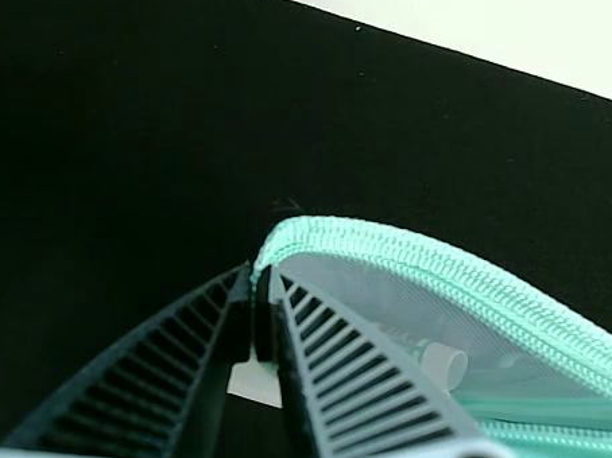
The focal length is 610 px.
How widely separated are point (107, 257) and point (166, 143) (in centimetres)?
5.3

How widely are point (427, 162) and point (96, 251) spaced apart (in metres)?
0.15

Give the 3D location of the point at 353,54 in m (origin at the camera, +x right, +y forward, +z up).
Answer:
(0.022, 0.278, 0.081)

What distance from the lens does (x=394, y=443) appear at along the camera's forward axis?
0.09m

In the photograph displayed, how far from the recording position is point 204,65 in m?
0.27

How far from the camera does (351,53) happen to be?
27.8cm

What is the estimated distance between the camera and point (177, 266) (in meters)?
0.24

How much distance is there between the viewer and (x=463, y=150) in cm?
27.4

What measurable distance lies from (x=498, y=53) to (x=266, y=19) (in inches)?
4.60

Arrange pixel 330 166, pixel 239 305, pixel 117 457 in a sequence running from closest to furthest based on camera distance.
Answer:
1. pixel 117 457
2. pixel 239 305
3. pixel 330 166

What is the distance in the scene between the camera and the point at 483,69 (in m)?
0.28

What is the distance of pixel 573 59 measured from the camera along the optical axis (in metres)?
0.30

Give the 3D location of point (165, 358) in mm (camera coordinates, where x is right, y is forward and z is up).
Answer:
(-24, 105, -22)

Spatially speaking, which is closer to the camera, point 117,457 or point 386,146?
point 117,457

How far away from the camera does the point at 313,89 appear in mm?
271

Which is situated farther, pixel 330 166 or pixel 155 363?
pixel 330 166

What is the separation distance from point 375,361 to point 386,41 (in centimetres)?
21.3

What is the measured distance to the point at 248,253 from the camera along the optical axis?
0.25 metres

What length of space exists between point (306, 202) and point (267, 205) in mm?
17

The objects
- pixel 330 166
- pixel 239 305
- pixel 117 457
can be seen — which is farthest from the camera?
pixel 330 166

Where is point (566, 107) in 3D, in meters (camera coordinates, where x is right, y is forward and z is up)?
(0.124, 0.286, 0.058)

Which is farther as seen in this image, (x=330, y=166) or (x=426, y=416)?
(x=330, y=166)

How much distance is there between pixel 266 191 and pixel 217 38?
7.5 cm
